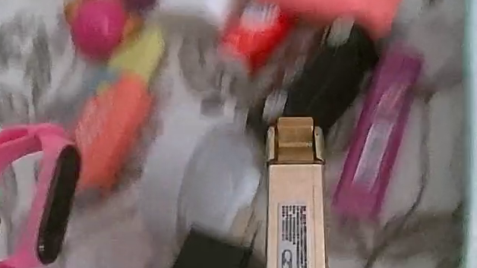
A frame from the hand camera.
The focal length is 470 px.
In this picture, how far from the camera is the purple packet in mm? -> 191
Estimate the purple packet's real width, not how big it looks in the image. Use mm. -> 20
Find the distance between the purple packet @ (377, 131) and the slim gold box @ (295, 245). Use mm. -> 90
